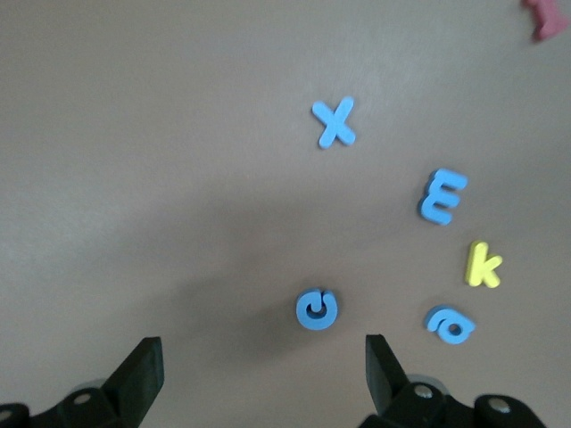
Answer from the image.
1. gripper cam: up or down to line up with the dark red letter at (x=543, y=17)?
up
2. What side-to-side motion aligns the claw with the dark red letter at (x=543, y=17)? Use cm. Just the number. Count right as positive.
+17.9
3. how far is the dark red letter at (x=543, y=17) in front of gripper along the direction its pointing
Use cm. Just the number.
8.0
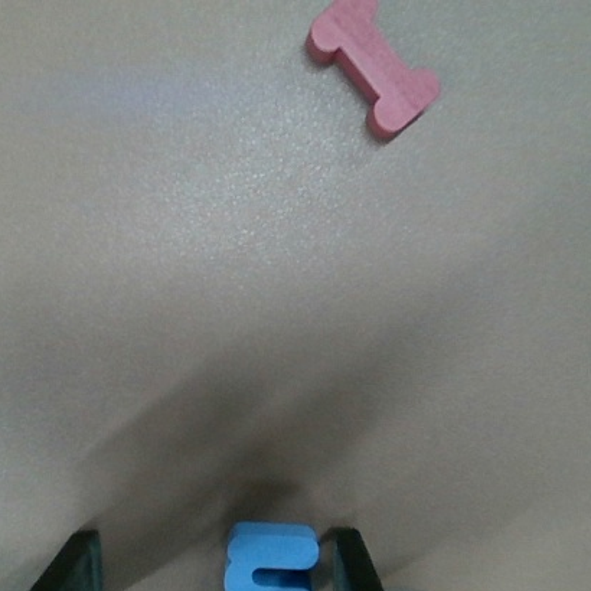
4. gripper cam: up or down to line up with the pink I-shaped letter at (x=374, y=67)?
up
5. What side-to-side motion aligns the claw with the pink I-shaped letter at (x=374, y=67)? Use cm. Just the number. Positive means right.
+3.8
